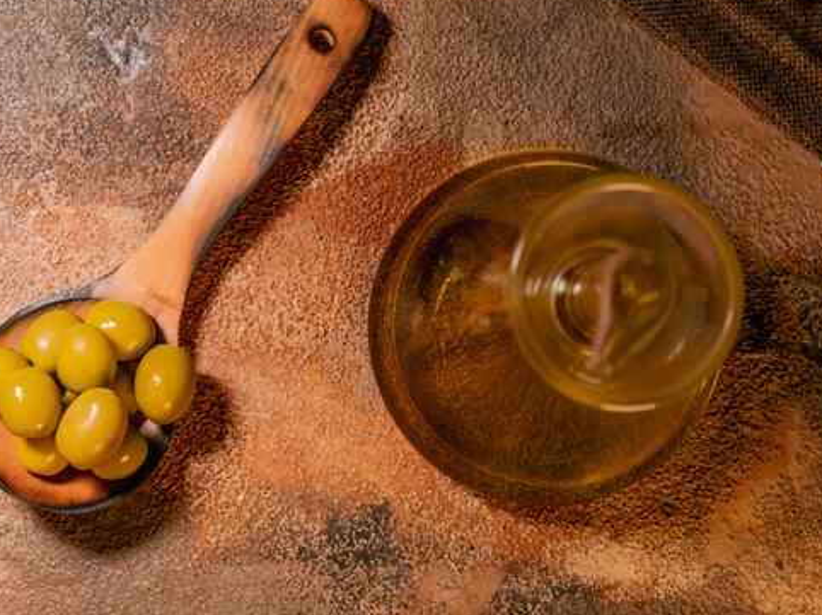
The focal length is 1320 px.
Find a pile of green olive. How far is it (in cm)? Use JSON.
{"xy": [84, 389], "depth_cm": 37.6}
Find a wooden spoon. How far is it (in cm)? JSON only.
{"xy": [183, 239], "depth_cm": 40.5}
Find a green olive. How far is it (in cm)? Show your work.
Location: (164, 384)
Edge pixels: (159, 423), (169, 344)
Span in the image = √((169 - 159)² + (423 - 344)²) = 80 px
Actual span ≈ 2.3 cm
Depth = focal length × actual span / span in the image = 1320 × 2.3 / 80 = 37.9 cm
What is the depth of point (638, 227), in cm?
31.0
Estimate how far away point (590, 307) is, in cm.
30.1
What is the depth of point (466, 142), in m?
0.431
